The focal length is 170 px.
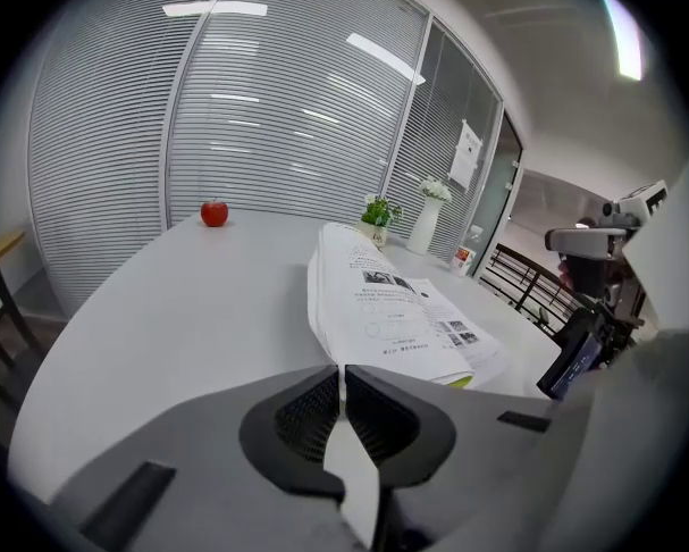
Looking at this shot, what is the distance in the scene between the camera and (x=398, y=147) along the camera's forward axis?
84.0cm

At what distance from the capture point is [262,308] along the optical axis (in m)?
0.206

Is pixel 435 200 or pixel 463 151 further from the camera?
pixel 463 151

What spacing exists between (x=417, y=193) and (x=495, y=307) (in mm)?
961

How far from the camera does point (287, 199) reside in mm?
798

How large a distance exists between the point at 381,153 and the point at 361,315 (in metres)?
1.052

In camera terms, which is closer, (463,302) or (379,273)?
(379,273)

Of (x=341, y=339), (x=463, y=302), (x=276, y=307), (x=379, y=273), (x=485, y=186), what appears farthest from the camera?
(x=485, y=186)

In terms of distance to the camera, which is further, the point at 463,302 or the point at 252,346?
the point at 463,302

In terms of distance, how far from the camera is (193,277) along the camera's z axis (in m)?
0.217

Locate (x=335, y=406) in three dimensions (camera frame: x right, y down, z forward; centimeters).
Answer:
(-0.6, 8.4, 9.4)

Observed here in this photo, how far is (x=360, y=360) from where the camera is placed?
0.396 feet

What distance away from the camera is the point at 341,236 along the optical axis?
23.3cm

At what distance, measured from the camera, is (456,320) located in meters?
0.270

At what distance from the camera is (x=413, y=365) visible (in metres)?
0.119

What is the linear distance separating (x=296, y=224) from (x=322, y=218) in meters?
0.295

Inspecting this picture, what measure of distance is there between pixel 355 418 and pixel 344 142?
1.025m

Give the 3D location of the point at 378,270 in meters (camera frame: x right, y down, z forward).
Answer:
(0.036, -0.005, 0.176)

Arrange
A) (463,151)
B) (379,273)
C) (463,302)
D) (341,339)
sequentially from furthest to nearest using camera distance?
(463,151) > (463,302) > (379,273) > (341,339)

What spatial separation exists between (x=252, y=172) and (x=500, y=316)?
106.3 cm

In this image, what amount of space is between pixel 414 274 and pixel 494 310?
24.6 centimetres

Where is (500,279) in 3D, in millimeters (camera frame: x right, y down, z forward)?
(2802, 64, 2461)

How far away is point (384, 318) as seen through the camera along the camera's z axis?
0.458 ft
